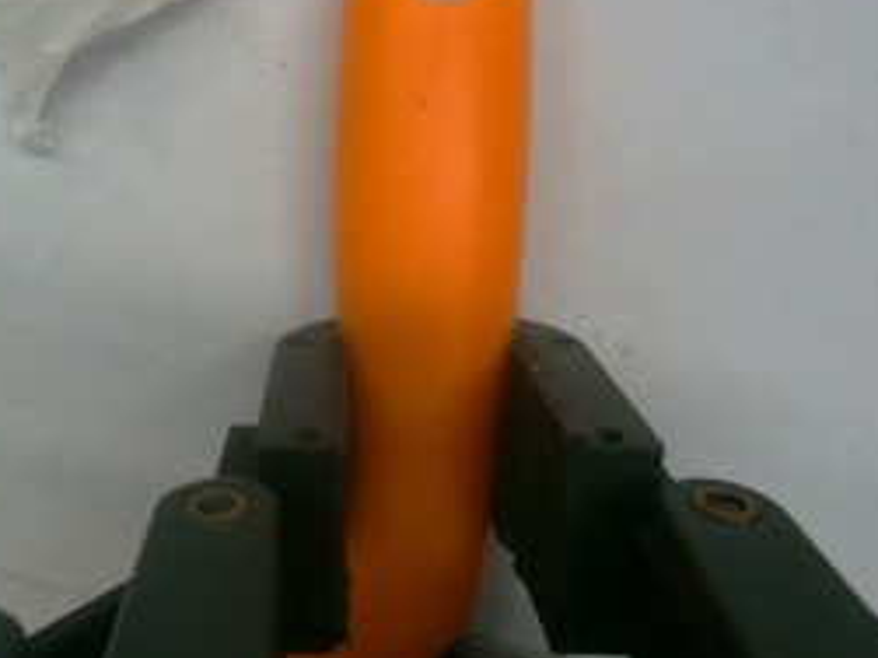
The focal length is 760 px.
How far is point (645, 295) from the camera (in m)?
0.11
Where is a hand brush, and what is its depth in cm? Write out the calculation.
Pixel: (428, 201)
Opposite edges: (344, 337), (507, 351)
Size in the image = sqrt((507 - 344)^2 + (351 - 337)^2) = 164 px
Physical size ≈ 1.9 cm
Distance = focal length * physical size / size in the image = 760 * 1.9 / 164 = 8.8 cm
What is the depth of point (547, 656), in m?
0.10
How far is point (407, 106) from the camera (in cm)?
8.2
